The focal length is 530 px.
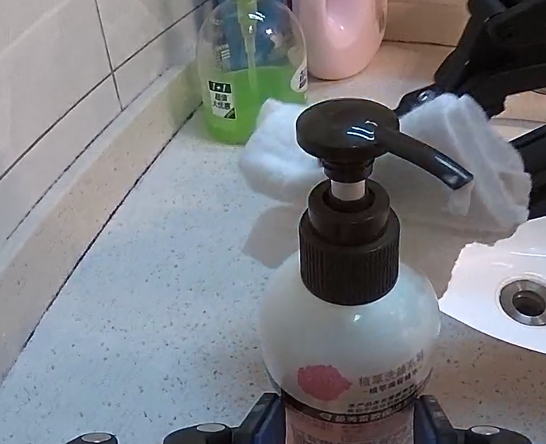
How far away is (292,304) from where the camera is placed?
0.13m

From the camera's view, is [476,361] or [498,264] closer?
[476,361]

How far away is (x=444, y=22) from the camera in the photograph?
53.5 cm

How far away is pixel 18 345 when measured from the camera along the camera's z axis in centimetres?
26.7

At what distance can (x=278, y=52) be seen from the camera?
0.38 metres

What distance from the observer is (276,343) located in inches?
5.15

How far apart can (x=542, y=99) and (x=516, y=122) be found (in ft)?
0.14

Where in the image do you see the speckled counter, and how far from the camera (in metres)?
(137, 303), 0.291 metres

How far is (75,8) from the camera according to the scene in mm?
306

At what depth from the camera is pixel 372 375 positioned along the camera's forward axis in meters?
0.12

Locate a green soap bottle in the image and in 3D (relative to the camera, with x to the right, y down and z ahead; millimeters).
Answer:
[249, 56], at (-19, -121, 372)

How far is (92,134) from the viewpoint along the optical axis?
1.139ft

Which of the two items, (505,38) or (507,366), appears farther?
(507,366)

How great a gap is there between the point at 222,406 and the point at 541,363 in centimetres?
15.8

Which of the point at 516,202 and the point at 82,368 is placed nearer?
the point at 516,202

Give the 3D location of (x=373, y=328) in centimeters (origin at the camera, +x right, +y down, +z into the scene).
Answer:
(2.3, 2.5, 12.0)

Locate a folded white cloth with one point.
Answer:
(474, 156)

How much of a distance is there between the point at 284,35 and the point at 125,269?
0.20 meters

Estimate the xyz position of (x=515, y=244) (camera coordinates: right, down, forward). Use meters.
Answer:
(0.244, 0.020, 0.493)

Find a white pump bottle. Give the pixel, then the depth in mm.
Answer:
(350, 344), 120 mm

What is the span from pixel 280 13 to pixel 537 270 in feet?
1.16
